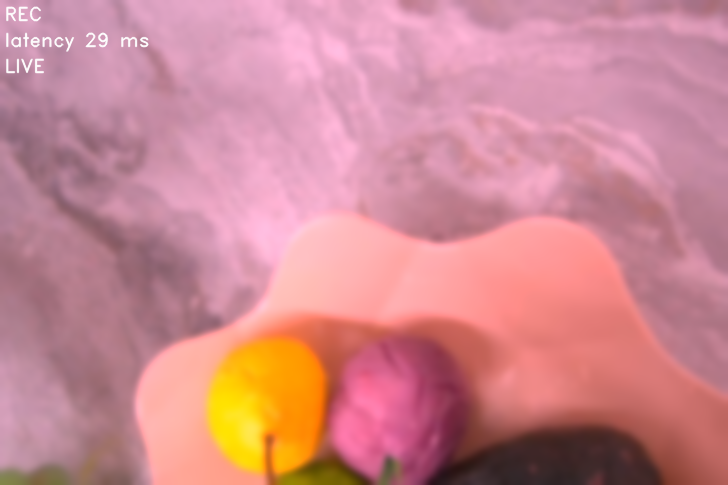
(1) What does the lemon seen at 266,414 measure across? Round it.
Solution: 0.05m.
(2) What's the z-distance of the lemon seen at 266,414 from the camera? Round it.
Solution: 0.17m.
